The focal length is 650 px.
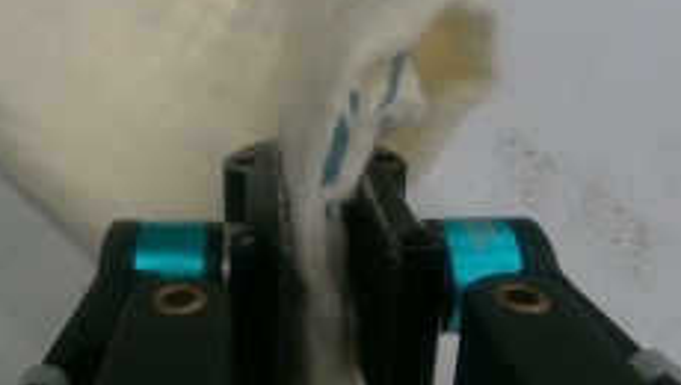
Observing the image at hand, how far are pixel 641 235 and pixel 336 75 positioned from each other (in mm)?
123

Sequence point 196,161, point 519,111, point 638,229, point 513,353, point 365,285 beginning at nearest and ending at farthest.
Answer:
point 513,353 < point 365,285 < point 196,161 < point 638,229 < point 519,111

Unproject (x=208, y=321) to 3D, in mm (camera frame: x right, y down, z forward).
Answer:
(-13, 13, 63)

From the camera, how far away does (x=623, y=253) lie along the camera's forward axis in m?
0.181

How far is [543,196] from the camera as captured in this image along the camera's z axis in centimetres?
18.8

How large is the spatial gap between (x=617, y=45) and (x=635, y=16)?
0.022m

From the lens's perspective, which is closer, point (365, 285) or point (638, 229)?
point (365, 285)

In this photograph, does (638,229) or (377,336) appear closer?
(377,336)

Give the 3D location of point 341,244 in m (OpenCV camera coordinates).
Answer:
(0.000, 0.007, 0.094)

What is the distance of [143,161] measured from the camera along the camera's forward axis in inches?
5.74

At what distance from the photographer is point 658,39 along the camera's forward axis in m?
0.244

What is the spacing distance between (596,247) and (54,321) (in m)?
0.138

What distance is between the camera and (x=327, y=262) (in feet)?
0.302

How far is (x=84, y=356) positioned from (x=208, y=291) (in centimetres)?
1.5

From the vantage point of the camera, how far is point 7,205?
0.502ft

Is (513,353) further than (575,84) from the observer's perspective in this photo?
No

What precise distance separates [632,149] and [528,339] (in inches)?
6.22

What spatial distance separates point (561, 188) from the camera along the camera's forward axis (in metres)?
0.192

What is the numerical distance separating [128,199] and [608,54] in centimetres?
17.4

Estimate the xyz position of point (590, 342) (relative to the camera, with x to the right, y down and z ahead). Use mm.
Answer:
(23, 14, 66)

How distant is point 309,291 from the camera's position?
90 millimetres

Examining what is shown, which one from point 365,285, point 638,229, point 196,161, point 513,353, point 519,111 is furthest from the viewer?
point 519,111

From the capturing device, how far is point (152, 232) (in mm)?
81
